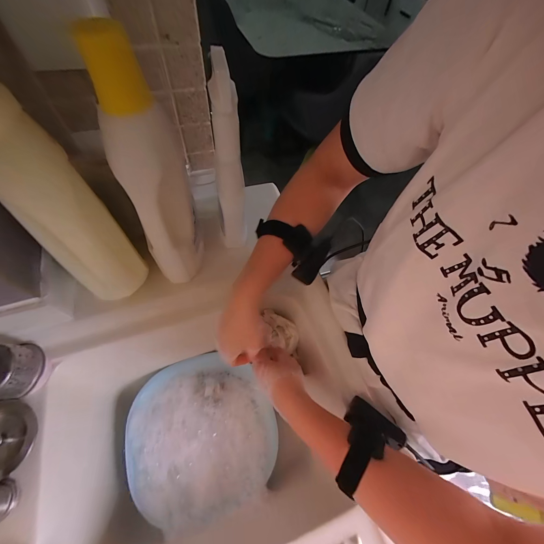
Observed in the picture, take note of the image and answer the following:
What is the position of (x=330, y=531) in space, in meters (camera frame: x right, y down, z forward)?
(0.068, 0.305, 0.305)

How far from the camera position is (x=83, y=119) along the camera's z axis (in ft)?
1.132

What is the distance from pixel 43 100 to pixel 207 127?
207 millimetres

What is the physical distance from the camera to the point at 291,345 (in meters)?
0.446

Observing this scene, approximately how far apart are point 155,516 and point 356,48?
181.4 cm

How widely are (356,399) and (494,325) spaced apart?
234mm

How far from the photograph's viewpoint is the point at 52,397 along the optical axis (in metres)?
0.362

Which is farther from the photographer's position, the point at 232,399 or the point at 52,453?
the point at 232,399

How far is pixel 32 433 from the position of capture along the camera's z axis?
0.335m

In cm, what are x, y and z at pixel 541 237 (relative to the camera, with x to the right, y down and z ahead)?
(14.8, -1.9, 14.2)

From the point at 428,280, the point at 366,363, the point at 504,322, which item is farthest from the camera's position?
the point at 366,363

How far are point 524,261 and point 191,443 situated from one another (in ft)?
1.601

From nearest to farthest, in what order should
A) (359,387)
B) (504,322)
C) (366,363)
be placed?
1. (504,322)
2. (366,363)
3. (359,387)

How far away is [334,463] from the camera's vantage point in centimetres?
27.5

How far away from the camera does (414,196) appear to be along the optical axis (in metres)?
0.211

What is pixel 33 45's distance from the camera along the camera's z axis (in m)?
0.279

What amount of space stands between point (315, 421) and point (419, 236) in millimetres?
236

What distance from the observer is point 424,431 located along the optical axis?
9.79 inches

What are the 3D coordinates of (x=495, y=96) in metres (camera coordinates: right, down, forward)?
(0.127, -0.100, 0.148)

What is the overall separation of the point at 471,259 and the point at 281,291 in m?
0.305

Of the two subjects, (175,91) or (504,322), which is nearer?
(504,322)

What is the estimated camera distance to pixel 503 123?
0.478 feet

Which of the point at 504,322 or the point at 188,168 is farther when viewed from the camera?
the point at 188,168
